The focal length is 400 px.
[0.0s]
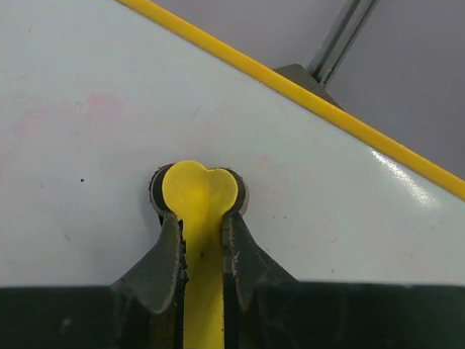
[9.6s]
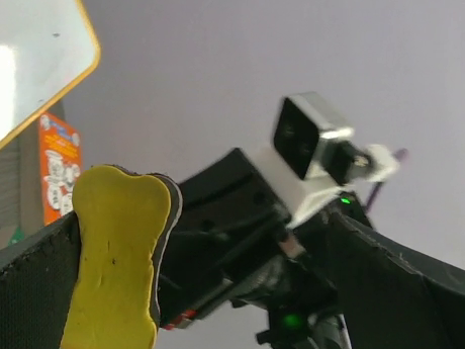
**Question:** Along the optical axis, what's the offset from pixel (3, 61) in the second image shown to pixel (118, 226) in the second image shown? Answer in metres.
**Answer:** -0.214

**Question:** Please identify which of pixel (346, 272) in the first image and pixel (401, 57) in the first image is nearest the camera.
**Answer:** pixel (346, 272) in the first image

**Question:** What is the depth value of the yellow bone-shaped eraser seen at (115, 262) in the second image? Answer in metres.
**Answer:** 0.143

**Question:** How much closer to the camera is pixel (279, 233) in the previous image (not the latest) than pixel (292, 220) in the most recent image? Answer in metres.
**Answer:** 0.070

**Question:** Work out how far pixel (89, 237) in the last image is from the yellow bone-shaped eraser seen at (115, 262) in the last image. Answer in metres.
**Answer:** 0.013

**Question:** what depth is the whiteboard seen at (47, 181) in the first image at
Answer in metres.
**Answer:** 0.165

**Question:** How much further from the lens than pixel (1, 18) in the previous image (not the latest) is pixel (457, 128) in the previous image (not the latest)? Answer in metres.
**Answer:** 0.345

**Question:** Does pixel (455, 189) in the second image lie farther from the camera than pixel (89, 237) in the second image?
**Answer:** Yep.

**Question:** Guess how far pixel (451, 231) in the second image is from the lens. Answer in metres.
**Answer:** 0.657

